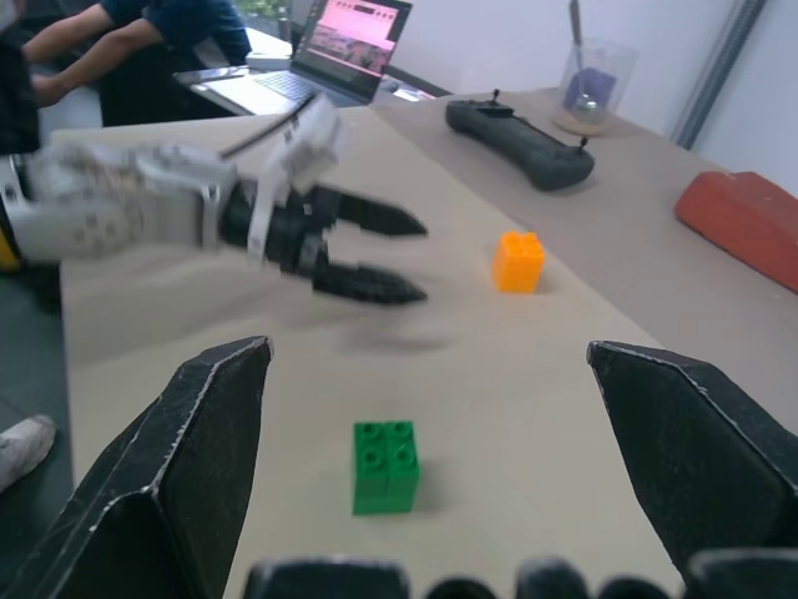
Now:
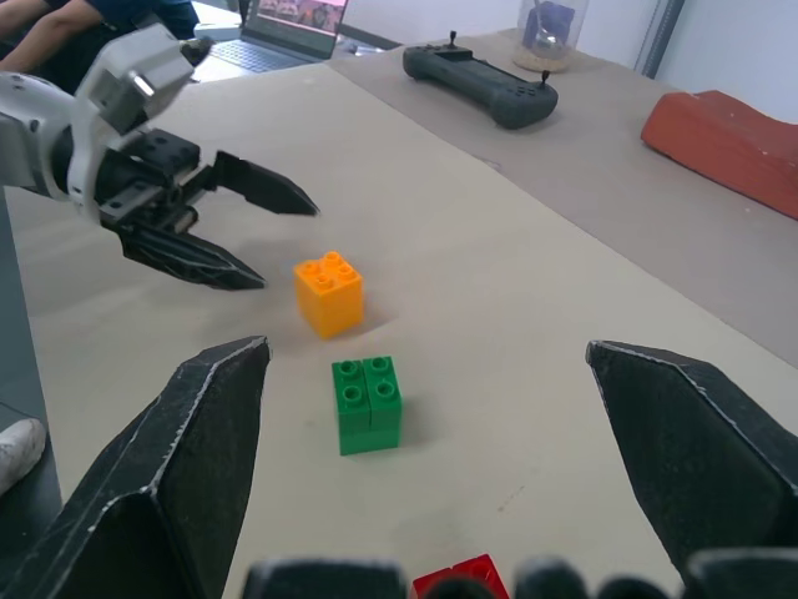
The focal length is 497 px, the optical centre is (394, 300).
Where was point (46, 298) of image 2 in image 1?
[85, 320]
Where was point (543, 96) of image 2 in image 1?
[579, 162]
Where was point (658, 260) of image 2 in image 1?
[684, 341]
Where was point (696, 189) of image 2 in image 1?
[726, 270]
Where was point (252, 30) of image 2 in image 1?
[301, 63]
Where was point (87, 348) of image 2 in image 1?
[118, 375]
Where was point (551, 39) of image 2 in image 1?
[592, 104]
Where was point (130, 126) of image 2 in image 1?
moved
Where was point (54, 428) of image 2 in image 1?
[79, 454]
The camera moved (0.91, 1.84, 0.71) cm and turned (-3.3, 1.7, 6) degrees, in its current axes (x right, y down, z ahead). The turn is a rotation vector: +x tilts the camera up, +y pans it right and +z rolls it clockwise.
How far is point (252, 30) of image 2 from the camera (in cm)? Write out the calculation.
Match in image 1: (301, 63)
Lens distortion: small
Without the rotation = (301, 63) rotated by (3.3, -1.7, -6) degrees = (256, 37)
Parallax in y = 37 − 30 = 7 px, too small to triangulate
Estimated depth ≈ 112.8 cm
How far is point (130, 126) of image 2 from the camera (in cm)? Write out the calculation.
Match in image 1: it moved, so can't triangulate
Estimated depth ≈ 24.3 cm
